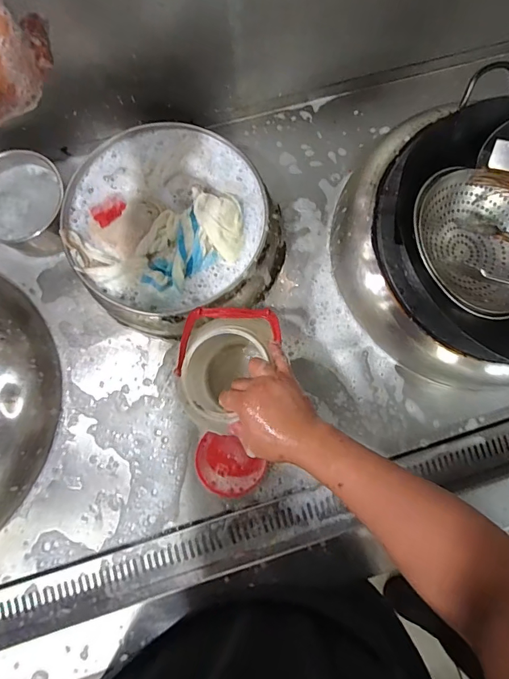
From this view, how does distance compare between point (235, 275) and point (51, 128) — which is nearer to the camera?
point (235, 275)

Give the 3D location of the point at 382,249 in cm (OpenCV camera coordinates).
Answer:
(21.9, -15.6, 67.7)

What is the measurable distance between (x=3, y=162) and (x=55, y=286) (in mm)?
244

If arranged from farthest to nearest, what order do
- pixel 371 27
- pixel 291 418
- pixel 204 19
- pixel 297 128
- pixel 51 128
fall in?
pixel 297 128 → pixel 51 128 → pixel 371 27 → pixel 204 19 → pixel 291 418

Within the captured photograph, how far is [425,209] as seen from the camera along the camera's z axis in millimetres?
634

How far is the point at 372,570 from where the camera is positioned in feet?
2.294

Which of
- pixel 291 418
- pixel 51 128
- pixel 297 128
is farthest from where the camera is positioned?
pixel 297 128

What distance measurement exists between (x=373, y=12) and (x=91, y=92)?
1.692ft

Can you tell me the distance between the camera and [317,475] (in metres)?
0.486

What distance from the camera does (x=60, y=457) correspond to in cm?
78.6

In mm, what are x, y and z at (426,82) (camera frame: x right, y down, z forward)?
(374, -561, 819)

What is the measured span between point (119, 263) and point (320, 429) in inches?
16.31

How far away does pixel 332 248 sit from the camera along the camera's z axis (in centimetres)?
79.3

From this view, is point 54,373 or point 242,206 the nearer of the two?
point 242,206

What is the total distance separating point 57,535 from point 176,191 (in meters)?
0.627

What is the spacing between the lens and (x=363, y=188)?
709 mm

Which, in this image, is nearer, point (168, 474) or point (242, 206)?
point (242, 206)

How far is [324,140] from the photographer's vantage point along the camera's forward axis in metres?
0.842

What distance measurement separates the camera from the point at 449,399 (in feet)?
2.549

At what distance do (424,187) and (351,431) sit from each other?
44.4 cm

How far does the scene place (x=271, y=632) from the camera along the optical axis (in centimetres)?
38.1

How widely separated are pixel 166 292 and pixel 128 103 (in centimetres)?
36.9

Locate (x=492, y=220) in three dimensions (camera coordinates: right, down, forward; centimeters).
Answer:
(41.3, -20.9, 67.0)
